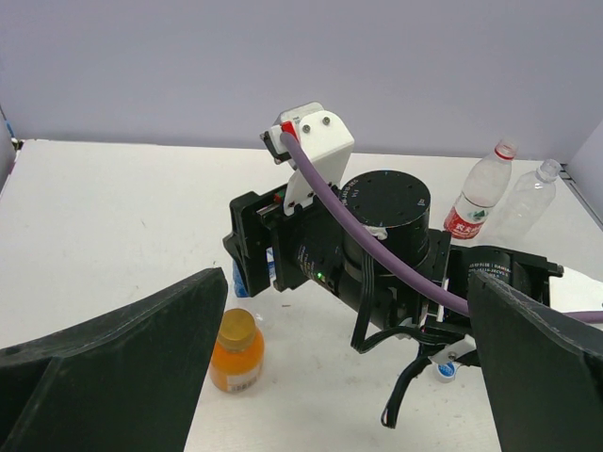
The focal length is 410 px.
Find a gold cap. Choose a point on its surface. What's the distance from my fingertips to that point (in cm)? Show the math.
Where the fingertips would meet: pixel (345, 277), depth ≈ 14.9 cm
Gold cap: pixel (237, 327), depth ≈ 42.6 cm
Ahead = object depth - fingertip depth = 42.6 - 14.9 = 27.7 cm
Right of the fingertips ≈ -12.2 cm
Down from the fingertips ≈ 8.4 cm
Total distance = sqrt(ahead^2 + right^2 + down^2) = sqrt(27.7^2 + (-12.2)^2 + 8.4^2) = 31.4 cm
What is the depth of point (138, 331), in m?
0.09
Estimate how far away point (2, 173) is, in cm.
63.6
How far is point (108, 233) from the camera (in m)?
0.60
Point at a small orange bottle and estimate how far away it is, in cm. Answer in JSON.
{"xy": [236, 364], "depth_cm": 44.2}
